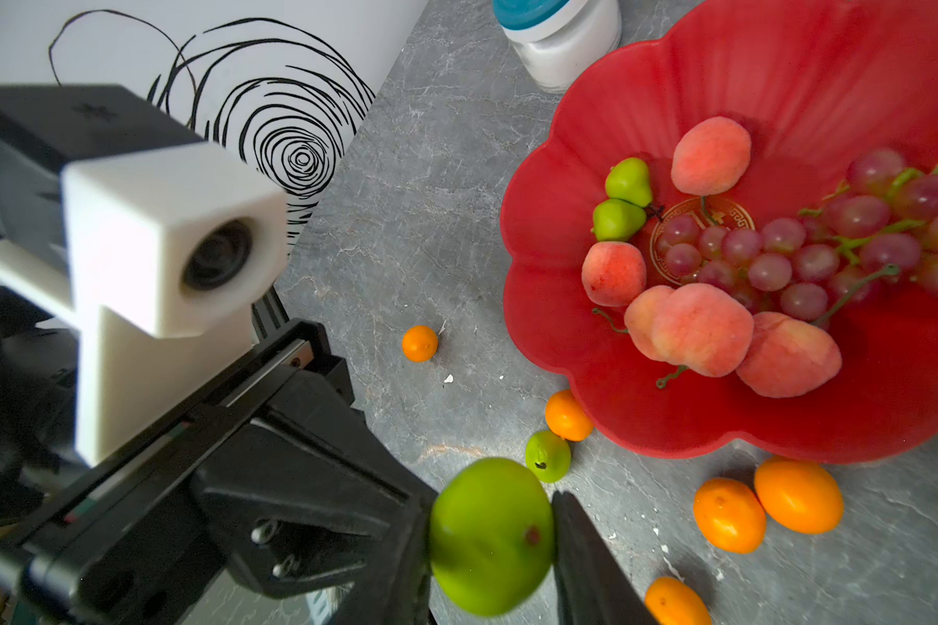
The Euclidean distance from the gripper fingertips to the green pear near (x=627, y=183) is 0.217 m.
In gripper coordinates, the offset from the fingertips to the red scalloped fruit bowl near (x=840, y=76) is 0.191 m right, 0.108 m up and 0.157 m forward.
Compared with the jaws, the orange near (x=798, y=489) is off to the right.
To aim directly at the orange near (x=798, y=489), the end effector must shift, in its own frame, down.
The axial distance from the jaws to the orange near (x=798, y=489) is 0.048 m.
